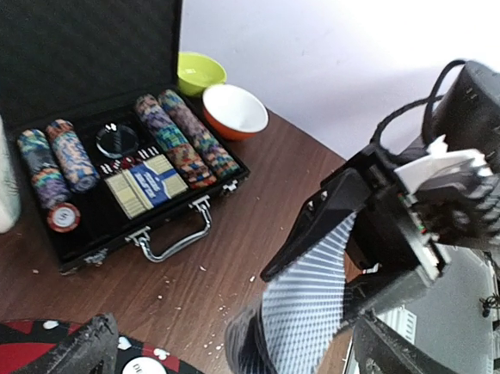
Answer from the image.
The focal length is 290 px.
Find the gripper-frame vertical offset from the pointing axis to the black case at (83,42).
Shift 128 mm up.

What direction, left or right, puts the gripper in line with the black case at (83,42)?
From what I can see, left.

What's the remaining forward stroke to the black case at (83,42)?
About 318 mm along the axis.

